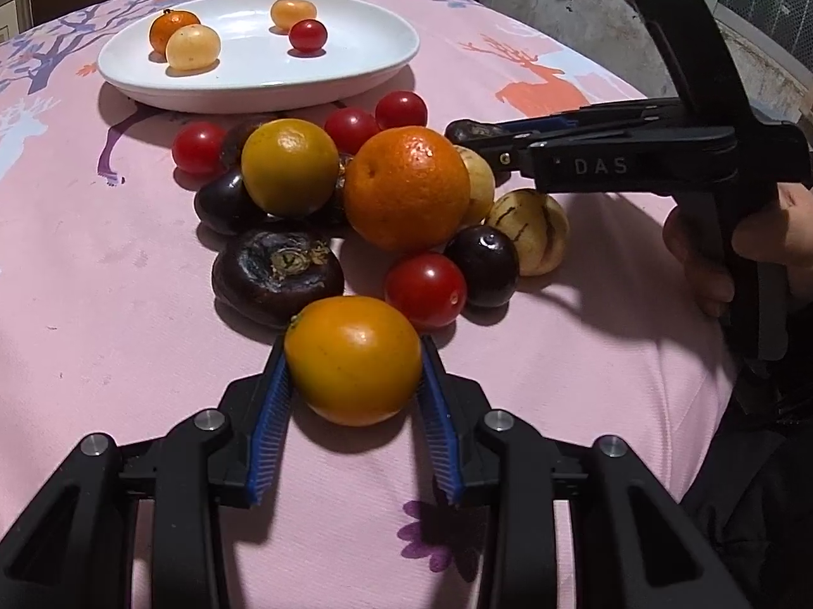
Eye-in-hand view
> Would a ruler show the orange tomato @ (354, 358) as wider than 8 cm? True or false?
false
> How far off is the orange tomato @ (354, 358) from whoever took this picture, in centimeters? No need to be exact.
Maybe 9 cm.
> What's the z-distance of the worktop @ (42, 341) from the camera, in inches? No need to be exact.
Estimated at 5 in.
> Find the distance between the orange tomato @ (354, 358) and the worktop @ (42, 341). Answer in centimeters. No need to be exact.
Roughly 13 cm in a straight line.
